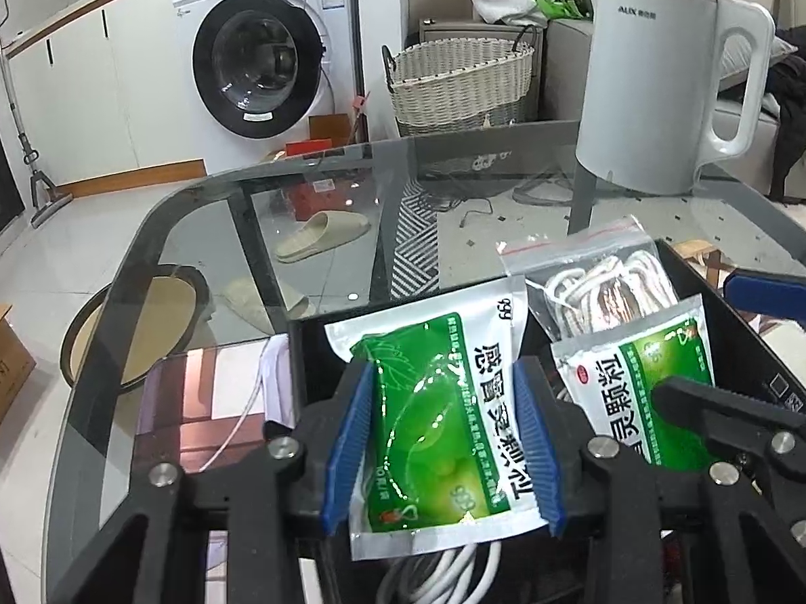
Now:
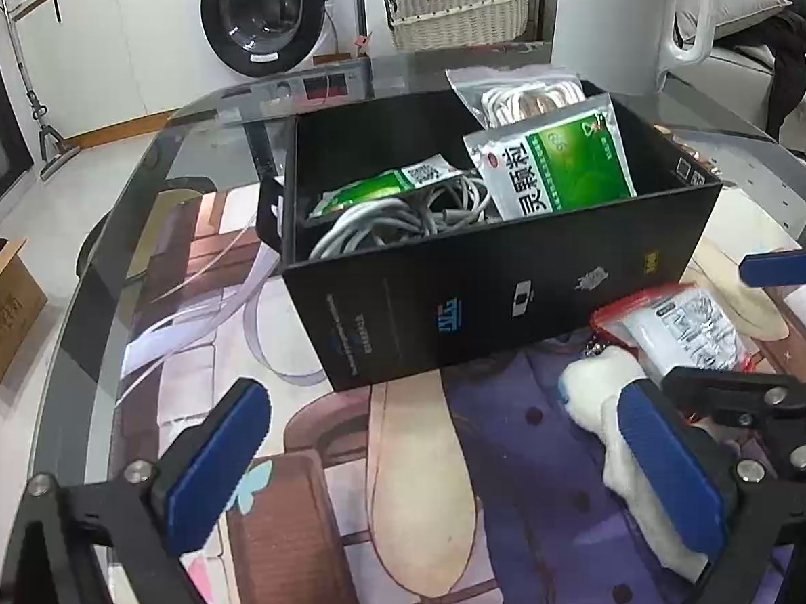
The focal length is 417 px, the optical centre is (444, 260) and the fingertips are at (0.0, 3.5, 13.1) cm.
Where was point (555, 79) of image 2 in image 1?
[628, 251]
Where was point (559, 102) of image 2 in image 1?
[641, 293]
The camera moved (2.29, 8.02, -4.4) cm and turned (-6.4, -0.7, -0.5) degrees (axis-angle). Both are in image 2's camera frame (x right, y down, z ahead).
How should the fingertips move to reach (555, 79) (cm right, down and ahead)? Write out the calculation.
Match in image 1: (628, 251)
Lens distortion: too large to triangulate
Estimated depth ≈ 21.9 cm
Right of the camera ≈ 6.4 cm
Down from the camera ≈ -10.5 cm
From the fingertips = (right, down, depth) − fingertips = (6.4, -10.5, 21.9) − (0.0, 3.5, 13.1) = (6.4, -14.0, 8.8) cm
Between the fingers? no
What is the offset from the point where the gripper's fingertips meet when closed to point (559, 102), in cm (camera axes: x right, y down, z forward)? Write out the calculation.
Match in image 1: (641, 293)
Lens distortion: too large to triangulate
Estimated depth ≈ 20.5 cm
Right of the camera ≈ 6.1 cm
Down from the camera ≈ -8.4 cm
From the fingertips = (right, down, depth) − fingertips = (6.1, -8.4, 20.5) − (0.0, 3.5, 13.1) = (6.1, -11.9, 7.4) cm
Between the fingers? no
